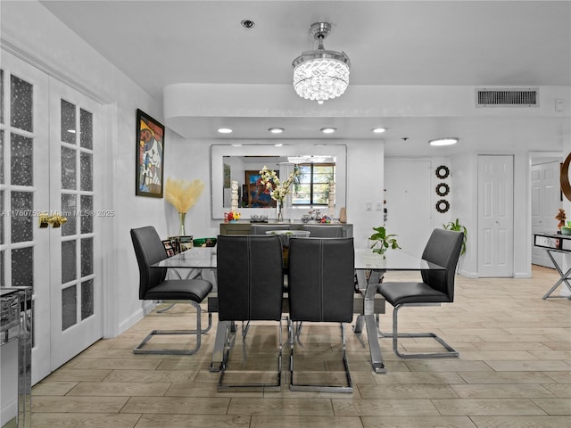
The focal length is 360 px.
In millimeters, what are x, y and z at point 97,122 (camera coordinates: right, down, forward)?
(-1562, -760, 3002)

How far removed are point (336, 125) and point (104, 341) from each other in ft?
10.1

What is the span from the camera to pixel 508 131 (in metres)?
4.27

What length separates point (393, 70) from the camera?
10.5ft

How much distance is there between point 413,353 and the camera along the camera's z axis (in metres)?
2.76

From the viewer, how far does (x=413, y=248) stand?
6402 mm

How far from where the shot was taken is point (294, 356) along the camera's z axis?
2.71m

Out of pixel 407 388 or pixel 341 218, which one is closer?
pixel 407 388

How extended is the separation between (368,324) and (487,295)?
281 cm

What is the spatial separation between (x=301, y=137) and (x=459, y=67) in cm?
215

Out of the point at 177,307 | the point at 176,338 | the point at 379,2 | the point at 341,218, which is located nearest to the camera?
the point at 379,2

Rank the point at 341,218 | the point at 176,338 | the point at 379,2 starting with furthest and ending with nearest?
the point at 341,218 → the point at 176,338 → the point at 379,2

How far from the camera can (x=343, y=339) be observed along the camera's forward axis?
2559mm

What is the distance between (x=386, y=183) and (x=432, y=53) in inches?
144

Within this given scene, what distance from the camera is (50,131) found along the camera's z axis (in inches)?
93.7

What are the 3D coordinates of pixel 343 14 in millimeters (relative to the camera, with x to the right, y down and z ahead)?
(370, -1261, 2283)

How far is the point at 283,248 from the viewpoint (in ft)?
8.87

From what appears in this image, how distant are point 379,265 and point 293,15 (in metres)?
1.73

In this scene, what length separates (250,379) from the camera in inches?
92.1

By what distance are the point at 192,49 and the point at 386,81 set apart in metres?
1.83

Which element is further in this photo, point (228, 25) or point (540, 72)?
point (540, 72)

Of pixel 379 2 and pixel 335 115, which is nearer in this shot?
pixel 379 2

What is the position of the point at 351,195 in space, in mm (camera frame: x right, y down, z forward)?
(910, -254, 5012)
